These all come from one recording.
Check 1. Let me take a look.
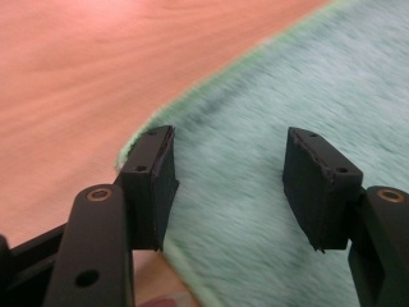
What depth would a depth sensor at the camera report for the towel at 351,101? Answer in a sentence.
The camera is 115mm from the towel at 351,101.
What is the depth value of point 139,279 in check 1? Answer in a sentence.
Its depth is about 96mm.
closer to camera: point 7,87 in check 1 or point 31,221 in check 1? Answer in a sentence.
It's point 31,221 in check 1.
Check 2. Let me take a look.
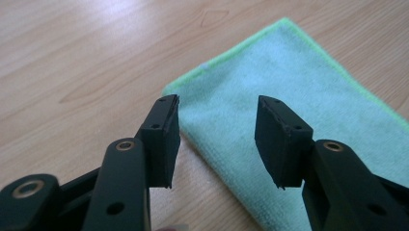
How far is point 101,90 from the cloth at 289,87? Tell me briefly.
Straight line: 136mm.
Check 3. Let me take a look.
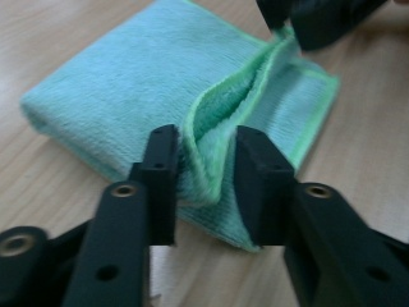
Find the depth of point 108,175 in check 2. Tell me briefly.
Close to 59mm.
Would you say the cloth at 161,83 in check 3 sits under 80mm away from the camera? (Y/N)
N
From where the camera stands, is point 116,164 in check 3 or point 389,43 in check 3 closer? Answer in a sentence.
That would be point 116,164 in check 3.
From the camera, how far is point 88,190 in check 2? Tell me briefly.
66mm or so.
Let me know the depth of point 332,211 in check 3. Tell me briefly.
Somewhere near 68mm.
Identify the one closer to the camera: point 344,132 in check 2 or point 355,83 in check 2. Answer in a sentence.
Point 344,132 in check 2 is closest.
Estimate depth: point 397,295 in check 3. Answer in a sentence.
That's 47mm.
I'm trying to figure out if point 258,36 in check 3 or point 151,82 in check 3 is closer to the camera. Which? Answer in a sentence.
The closer one is point 151,82 in check 3.
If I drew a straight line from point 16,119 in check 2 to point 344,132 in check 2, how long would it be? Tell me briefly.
Just about 218mm.
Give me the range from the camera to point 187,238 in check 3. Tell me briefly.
Roughly 122mm from the viewpoint.
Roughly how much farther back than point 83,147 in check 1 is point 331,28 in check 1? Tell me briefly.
About 20mm.
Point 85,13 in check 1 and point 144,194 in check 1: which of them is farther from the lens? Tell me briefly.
point 85,13 in check 1
